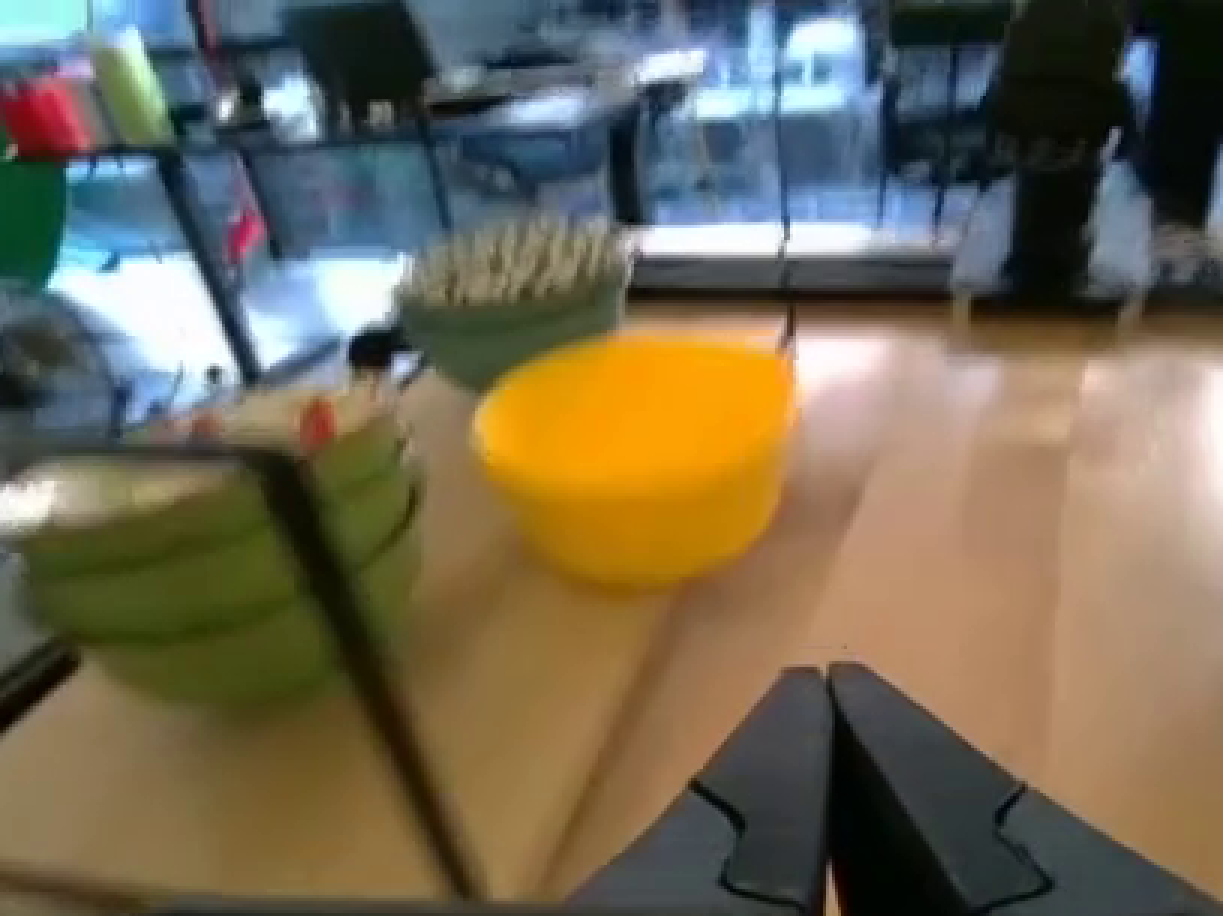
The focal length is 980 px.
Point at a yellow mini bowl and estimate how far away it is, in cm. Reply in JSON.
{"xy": [632, 433], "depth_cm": 39.6}
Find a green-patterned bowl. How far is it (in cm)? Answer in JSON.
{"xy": [217, 584], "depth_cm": 25.2}
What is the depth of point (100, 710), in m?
0.330
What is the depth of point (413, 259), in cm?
49.7
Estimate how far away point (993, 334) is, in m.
0.624
